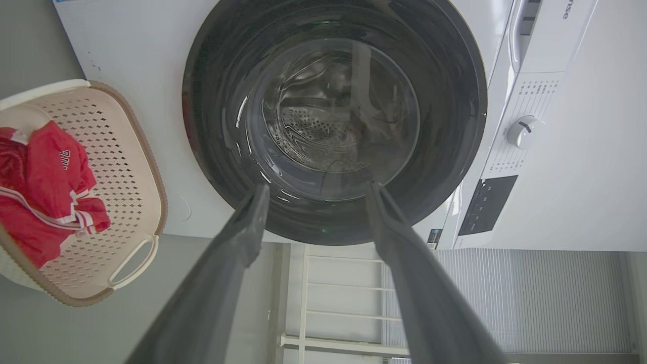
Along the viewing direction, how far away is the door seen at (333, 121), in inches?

Close to 20 inches.

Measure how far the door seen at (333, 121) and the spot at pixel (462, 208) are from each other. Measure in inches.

That's roughly 13 inches.

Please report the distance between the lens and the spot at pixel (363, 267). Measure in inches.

82 inches.

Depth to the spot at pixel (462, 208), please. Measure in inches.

I'd estimate 21 inches.

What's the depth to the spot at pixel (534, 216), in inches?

Close to 22 inches.

